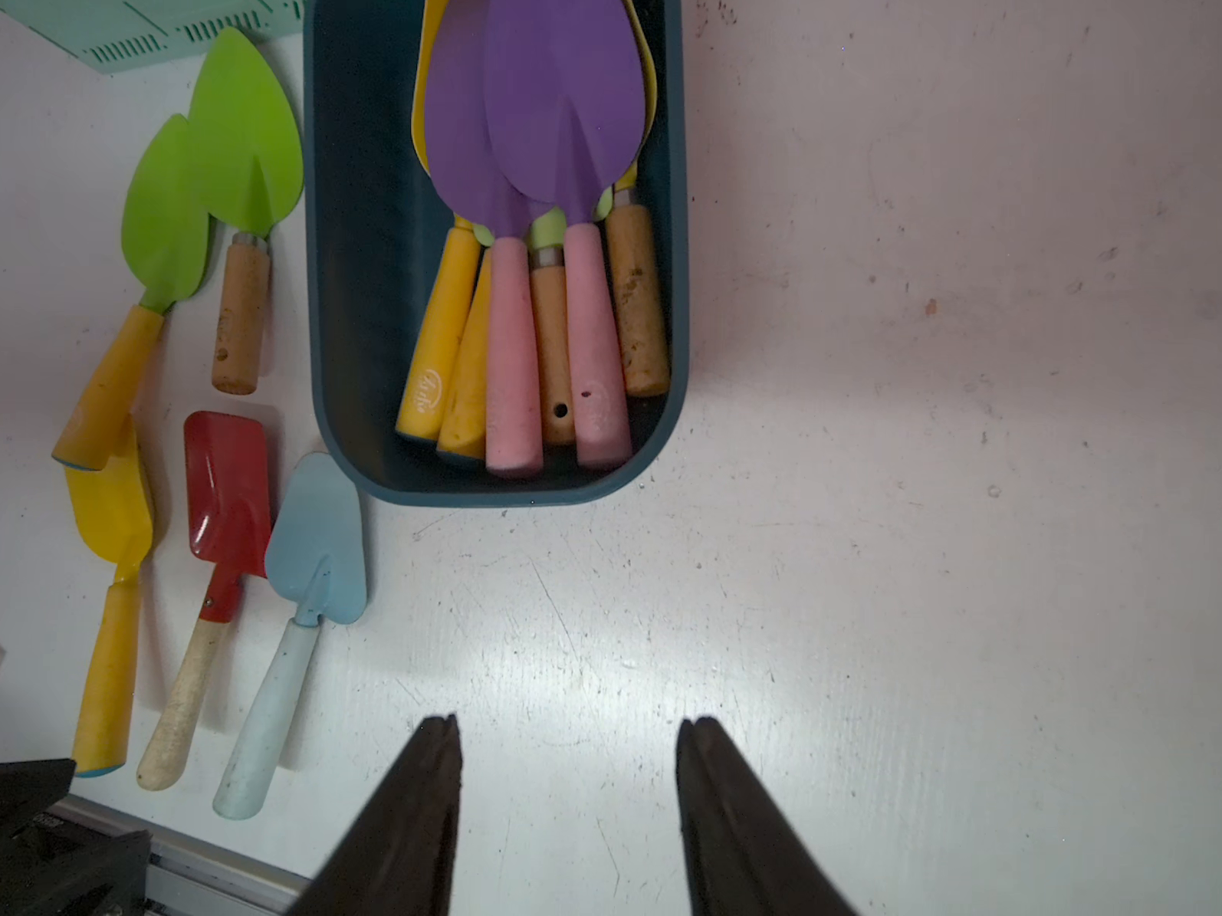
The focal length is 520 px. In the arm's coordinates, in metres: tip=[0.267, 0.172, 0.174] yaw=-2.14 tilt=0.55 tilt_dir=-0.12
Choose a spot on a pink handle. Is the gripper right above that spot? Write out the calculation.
Pink handle: at (601, 422)
Going straight down, the gripper lands at: (669, 574)
Error right in the image ≈ -0.025 m
Error up in the image ≈ 0.067 m
Image right, in the arm's axes = (cos(yaw), sin(yaw)) = (cos(-2.14), sin(-2.14)) = (-0.539, -0.842)
Image up, in the arm's axes = (-sin(yaw), cos(yaw)) = (0.842, -0.539)
Move = error right · image right + error up · image up = -0.025 · (-0.539, -0.842) + 0.067 · (0.842, -0.539) = (0.070, -0.015) m
Target = tip + move = (0.267, 0.172) + (0.070, -0.015) = (0.337, 0.157) m
Length of the move = √(0.070² + (-0.015)²) = 0.072 m
Lined up (within 0.02 m)? 0.072 ≥ 0.02, so no
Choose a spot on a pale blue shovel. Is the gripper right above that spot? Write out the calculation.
Pale blue shovel: at (315, 549)
Going straight down, the gripper lands at: (669, 574)
Error right in the image ≈ -0.205 m
Error up in the image ≈ 0.003 m
Image right, in the arm's axes = (cos(yaw), sin(yaw)) = (cos(-2.14), sin(-2.14)) = (-0.539, -0.842)
Image up, in the arm's axes = (-sin(yaw), cos(yaw)) = (0.842, -0.539)
Move = error right · image right + error up · image up = -0.205 · (-0.539, -0.842) + 0.003 · (0.842, -0.539) = (0.113, 0.171) m
Target = tip + move = (0.267, 0.172) + (0.113, 0.171) = (0.380, 0.343) m
Length of the move = √(0.113² + 0.171²) = 0.205 m
Lined up (within 0.02 m)? 0.205 ≥ 0.02, so no
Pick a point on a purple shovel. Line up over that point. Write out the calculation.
Purple shovel: at (560, 58)
Going straight down, the gripper lands at: (669, 574)
Error right in the image ≈ -0.041 m
Error up in the image ≈ 0.212 m
Image right, in the arm's axes = (cos(yaw), sin(yaw)) = (cos(-2.14), sin(-2.14)) = (-0.539, -0.842)
Image up, in the arm's axes = (-sin(yaw), cos(yaw)) = (0.842, -0.539)
Move = error right · image right + error up · image up = -0.041 · (-0.539, -0.842) + 0.212 · (0.842, -0.539) = (0.201, -0.080) m
Target = tip + move = (0.267, 0.172) + (0.201, -0.080) = (0.468, 0.092) m
Length of the move = √(0.201² + (-0.080)²) = 0.216 m
Already lined up (within 0.02 m)? 0.216 ≥ 0.02, so no
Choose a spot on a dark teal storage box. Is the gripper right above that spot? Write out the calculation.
Dark teal storage box: at (376, 211)
Going straight down, the gripper lands at: (669, 574)
Error right in the image ≈ -0.145 m
Error up in the image ≈ 0.171 m
Image right, in the arm's axes = (cos(yaw), sin(yaw)) = (cos(-2.14), sin(-2.14)) = (-0.539, -0.842)
Image up, in the arm's axes = (-sin(yaw), cos(yaw)) = (0.842, -0.539)
Move = error right · image right + error up · image up = -0.145 · (-0.539, -0.842) + 0.171 · (0.842, -0.539) = (0.222, 0.030) m
Target = tip + move = (0.267, 0.172) + (0.222, 0.030) = (0.489, 0.202) m
Length of the move = √(0.222² + 0.030²) = 0.224 m
Lined up (within 0.02 m)? 0.224 ≥ 0.02, so no
